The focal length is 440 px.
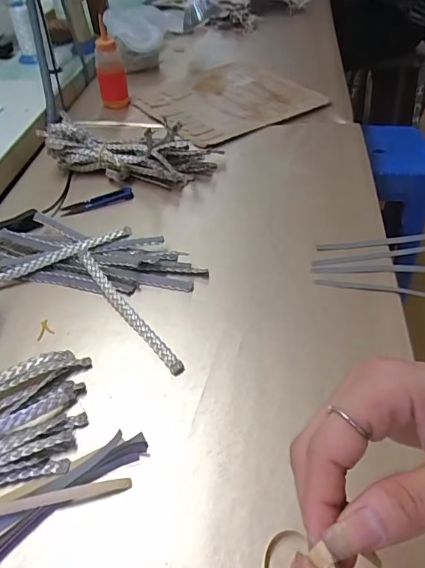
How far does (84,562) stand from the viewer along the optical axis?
310 millimetres

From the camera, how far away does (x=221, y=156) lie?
0.667 meters

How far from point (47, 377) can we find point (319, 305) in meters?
0.279

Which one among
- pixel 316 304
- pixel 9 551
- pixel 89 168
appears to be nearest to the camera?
pixel 9 551

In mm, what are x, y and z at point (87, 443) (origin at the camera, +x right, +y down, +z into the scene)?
(-107, 137, 376)

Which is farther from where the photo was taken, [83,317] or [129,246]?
[129,246]

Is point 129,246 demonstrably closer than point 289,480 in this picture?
No

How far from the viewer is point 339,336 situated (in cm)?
43.1

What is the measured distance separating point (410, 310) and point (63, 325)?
3.464 feet

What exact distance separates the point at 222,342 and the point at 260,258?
5.17 inches

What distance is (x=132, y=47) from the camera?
893mm

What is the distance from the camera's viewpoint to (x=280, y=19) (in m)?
1.179

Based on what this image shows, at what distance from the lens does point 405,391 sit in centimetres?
17.4

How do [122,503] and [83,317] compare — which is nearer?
[122,503]

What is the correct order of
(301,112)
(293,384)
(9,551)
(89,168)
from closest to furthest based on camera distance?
(9,551), (293,384), (89,168), (301,112)

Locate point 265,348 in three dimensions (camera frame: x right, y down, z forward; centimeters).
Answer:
(5.2, 6.3, 42.8)

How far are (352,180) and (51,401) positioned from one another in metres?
0.483

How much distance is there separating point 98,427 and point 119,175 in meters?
0.379

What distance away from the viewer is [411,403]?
173 mm

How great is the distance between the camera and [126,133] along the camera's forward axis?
781 mm

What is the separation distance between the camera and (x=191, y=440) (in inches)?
14.56

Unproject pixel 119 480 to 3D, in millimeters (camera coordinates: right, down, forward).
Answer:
(-74, 155, 346)

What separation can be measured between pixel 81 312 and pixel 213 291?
14.6cm
